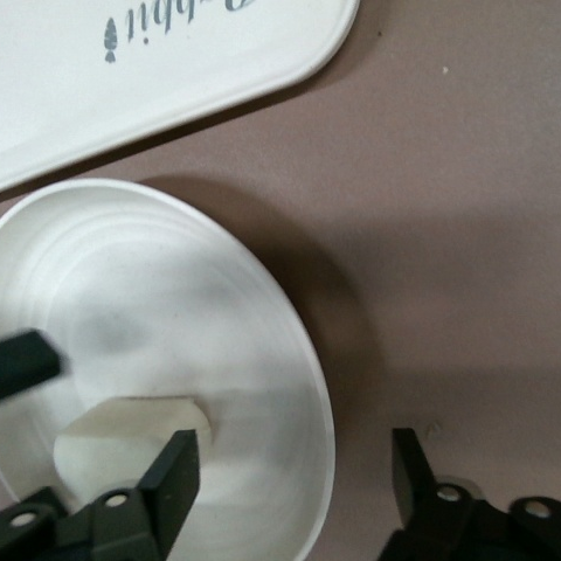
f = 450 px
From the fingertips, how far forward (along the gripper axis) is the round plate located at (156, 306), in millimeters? 50 millimeters
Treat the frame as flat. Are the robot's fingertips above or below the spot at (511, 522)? Above
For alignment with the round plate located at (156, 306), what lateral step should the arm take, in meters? Left by 0.066 meters
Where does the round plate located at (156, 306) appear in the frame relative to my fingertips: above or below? Above
